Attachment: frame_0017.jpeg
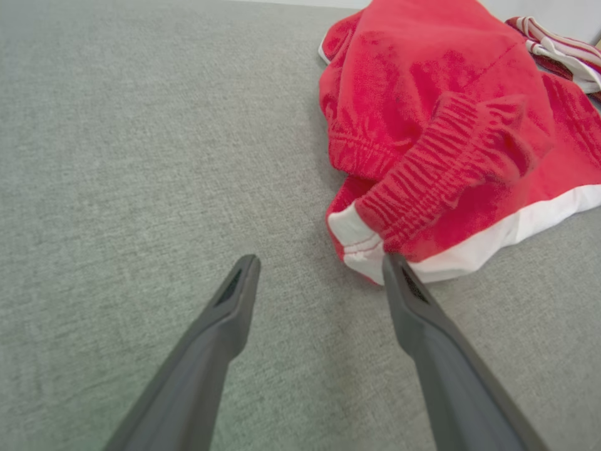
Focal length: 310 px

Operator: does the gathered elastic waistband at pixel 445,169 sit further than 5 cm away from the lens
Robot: Yes.
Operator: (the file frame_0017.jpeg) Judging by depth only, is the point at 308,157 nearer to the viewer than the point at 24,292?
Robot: No.
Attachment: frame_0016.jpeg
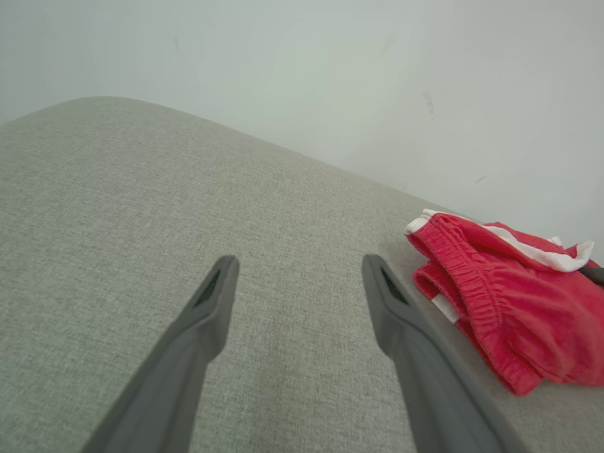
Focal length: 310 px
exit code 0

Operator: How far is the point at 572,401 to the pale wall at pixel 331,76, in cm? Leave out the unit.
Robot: 50.8
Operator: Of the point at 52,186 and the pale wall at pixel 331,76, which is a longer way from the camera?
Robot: pale wall at pixel 331,76
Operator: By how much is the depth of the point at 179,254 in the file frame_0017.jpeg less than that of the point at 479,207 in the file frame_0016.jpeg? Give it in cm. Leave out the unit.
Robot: 49.8
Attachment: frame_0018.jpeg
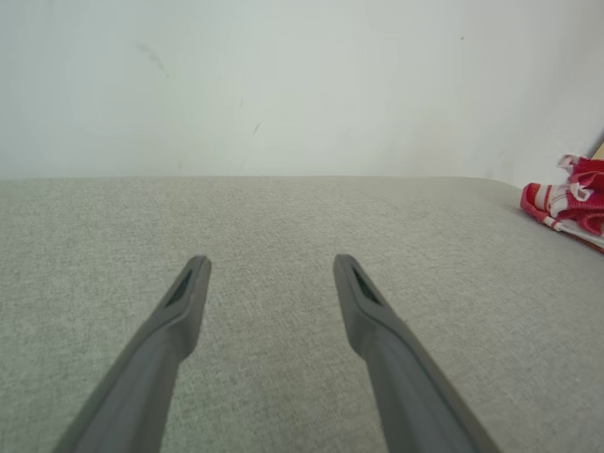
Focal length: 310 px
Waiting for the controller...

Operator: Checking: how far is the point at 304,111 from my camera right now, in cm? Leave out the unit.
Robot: 53.7
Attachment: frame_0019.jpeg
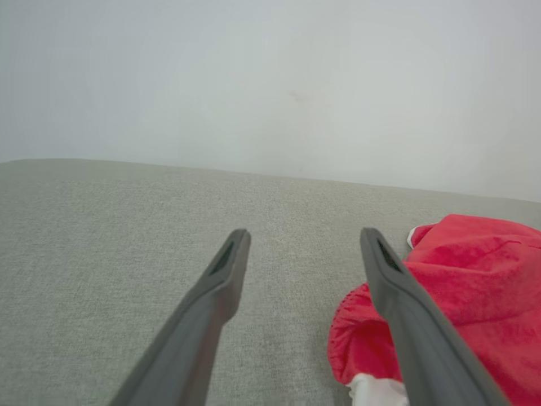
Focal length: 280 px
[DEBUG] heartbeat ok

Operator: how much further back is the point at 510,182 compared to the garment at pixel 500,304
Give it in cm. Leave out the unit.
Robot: 53.9
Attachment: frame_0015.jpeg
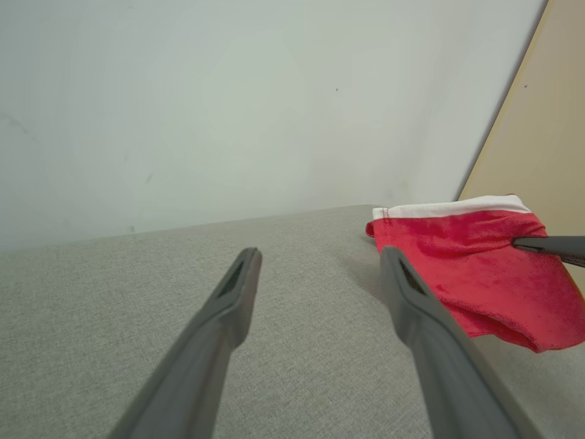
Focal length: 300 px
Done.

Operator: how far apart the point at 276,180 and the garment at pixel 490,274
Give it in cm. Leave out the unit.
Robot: 50.5
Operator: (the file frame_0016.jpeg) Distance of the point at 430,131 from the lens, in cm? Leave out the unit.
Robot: 55.4
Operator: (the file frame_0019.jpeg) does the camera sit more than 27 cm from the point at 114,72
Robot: Yes.
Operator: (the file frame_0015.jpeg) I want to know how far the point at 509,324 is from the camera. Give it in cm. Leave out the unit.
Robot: 22.6
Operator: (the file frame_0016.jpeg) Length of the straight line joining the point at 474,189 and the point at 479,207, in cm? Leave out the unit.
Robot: 4.4
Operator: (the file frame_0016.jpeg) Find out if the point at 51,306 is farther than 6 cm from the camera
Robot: Yes.
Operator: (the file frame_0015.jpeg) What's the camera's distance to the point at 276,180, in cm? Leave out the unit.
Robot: 69.1
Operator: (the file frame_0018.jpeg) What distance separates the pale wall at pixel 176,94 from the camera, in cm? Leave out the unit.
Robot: 41.9
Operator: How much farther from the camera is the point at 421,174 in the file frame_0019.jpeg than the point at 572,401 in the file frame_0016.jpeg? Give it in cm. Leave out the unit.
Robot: 47.3
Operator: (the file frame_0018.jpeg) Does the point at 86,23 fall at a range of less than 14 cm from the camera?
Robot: No.
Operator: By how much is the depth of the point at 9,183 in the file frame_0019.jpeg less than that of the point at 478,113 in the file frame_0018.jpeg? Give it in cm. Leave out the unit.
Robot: 43.7
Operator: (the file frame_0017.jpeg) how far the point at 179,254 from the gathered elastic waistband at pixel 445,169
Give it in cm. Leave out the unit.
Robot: 10.1
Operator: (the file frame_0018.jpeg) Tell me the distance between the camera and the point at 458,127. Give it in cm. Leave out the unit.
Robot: 75.3
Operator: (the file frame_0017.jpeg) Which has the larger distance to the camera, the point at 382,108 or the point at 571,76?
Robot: point at 571,76
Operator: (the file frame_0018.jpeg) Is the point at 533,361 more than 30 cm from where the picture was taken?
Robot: No.
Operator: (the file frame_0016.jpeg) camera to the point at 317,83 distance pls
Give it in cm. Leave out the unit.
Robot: 52.8
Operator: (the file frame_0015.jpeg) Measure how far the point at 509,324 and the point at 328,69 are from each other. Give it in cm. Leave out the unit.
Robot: 61.0
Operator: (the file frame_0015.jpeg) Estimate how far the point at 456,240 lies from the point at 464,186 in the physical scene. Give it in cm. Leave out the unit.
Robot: 125.6
